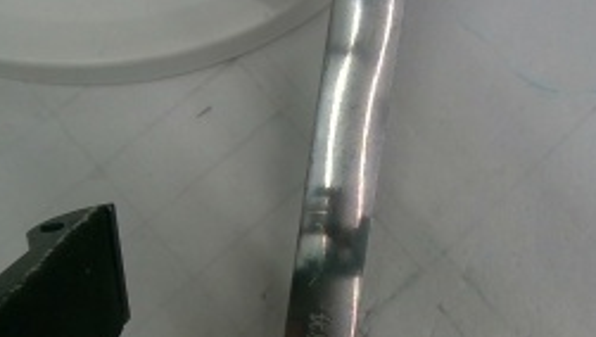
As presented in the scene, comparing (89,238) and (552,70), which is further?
(552,70)

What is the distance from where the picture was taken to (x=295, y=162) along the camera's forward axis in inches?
5.61

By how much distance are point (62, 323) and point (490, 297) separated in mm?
111

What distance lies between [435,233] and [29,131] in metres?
0.113

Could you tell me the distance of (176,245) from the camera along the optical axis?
13.7 cm

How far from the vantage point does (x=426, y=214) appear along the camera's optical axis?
0.142 m

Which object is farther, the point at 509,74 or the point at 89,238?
the point at 509,74

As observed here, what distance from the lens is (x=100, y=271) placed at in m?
0.083

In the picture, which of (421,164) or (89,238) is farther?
(421,164)

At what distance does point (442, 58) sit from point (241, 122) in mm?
61

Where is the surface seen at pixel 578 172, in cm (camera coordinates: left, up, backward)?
(-8.1, -0.1, -14.7)

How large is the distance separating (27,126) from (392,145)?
0.099 metres

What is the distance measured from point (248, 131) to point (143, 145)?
0.028m

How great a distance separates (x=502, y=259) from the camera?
0.142 meters

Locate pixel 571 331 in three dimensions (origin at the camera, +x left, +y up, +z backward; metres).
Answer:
(-0.077, -0.046, -0.139)

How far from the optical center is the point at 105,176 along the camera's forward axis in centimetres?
13.9

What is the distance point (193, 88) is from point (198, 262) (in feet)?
0.155

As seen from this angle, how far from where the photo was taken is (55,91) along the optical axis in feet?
0.465

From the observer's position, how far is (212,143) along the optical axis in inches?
5.59

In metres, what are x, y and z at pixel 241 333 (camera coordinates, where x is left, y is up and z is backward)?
(0.015, -0.044, -0.134)

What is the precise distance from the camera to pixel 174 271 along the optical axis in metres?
0.136
